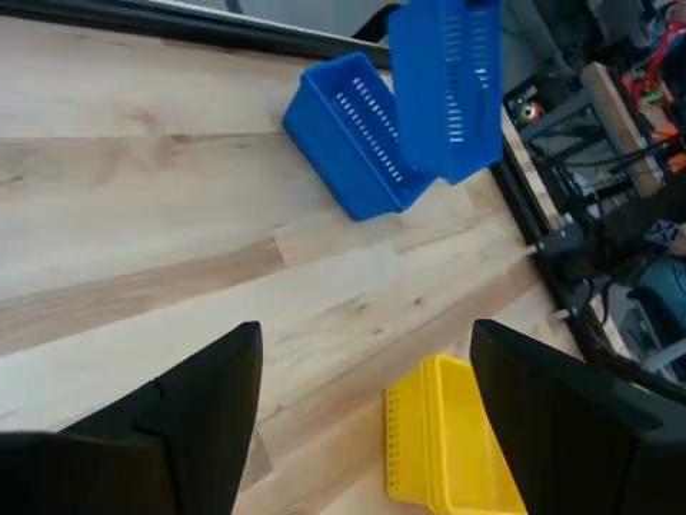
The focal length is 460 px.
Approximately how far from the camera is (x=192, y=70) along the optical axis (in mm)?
397

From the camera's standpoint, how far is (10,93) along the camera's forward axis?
0.935ft

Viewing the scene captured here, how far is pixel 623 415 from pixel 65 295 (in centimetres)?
28.4

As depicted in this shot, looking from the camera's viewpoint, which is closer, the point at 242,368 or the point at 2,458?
the point at 2,458

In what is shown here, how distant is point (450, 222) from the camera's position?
595 millimetres

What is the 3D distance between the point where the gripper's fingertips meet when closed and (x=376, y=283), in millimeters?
345

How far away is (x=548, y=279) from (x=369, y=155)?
376 mm

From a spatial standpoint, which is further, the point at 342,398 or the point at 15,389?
the point at 342,398

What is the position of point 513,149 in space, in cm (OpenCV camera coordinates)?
(29.3, -18.5, 80.9)

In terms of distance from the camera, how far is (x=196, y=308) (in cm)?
31.7

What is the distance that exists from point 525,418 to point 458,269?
490 mm

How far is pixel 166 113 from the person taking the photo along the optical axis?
361 millimetres

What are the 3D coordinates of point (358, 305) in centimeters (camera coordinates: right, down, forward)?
(1.3, 4.4, 42.6)

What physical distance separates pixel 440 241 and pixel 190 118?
0.32 metres

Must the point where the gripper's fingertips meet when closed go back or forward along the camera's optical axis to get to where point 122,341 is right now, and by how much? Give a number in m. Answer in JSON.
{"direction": "forward", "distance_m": 0.166}

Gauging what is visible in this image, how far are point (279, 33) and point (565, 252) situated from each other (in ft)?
1.72

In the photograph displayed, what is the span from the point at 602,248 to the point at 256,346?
70.5cm

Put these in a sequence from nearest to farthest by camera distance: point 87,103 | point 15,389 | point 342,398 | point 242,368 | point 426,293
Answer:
point 242,368 → point 15,389 → point 87,103 → point 342,398 → point 426,293

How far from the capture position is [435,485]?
0.33 metres

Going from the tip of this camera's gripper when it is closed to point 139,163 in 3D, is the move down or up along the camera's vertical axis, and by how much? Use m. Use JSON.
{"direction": "up", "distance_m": 0.088}

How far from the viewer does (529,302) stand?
2.146 feet

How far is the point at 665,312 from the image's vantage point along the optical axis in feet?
6.83

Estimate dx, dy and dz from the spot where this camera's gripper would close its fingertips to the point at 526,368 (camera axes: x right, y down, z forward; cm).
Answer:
(2.7, -0.1, -2.6)

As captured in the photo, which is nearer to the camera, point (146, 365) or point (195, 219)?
point (146, 365)

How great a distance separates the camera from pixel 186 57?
0.40 metres

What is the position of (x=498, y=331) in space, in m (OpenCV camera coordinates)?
(0.033, 0.016, 0.099)

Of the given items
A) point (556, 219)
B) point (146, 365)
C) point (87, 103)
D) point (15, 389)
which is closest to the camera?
point (15, 389)
